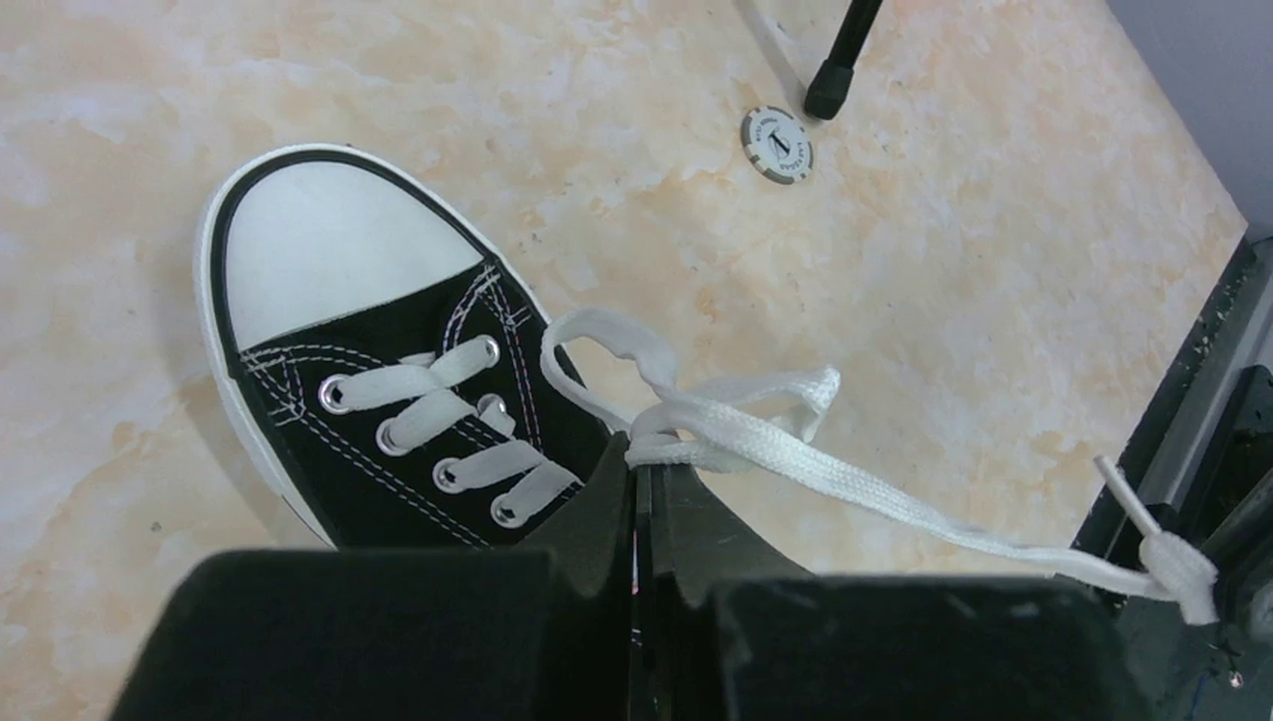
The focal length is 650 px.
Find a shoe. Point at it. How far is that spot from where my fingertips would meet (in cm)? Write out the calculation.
Where the fingertips would meet: at (647, 445), depth ≈ 14.9 cm
Shoe: at (373, 316), depth ≈ 16.8 cm
Forward = object depth − fingertip depth = 16.8 − 14.9 = 1.9 cm
Right of the fingertips ≈ -7.1 cm
Down from the fingertips ≈ -3.1 cm
Straight-line distance = √(forward² + right² + down²) = √(1.9² + (-7.1)² + (-3.1)²) = 8.0 cm
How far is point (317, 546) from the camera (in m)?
0.182
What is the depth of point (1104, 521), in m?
0.353
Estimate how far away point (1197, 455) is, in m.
0.397
